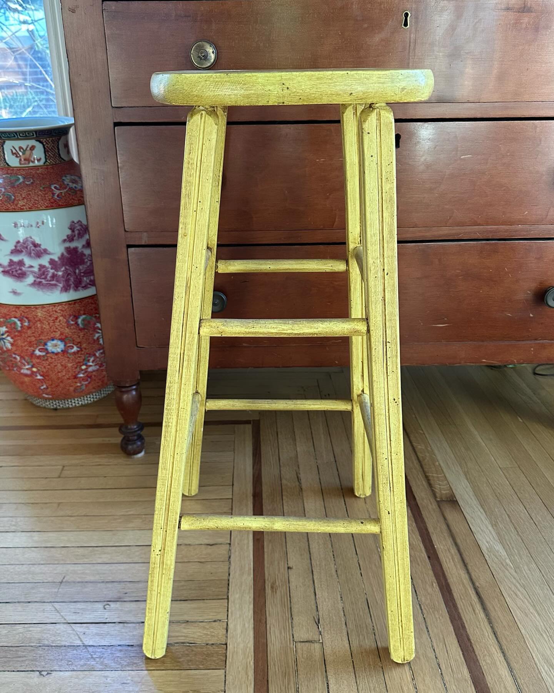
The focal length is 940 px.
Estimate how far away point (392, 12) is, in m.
1.392
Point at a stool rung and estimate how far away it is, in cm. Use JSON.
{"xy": [280, 523], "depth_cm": 126.8}
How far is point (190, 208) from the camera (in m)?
1.186
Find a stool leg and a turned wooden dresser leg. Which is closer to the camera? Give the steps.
Stool leg: pixel (385, 370), depth ≈ 121.7 cm
Turned wooden dresser leg: pixel (130, 418), depth ≈ 172.9 cm
Depths: 121.7 < 172.9
Closer: stool leg
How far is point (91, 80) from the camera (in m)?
1.426
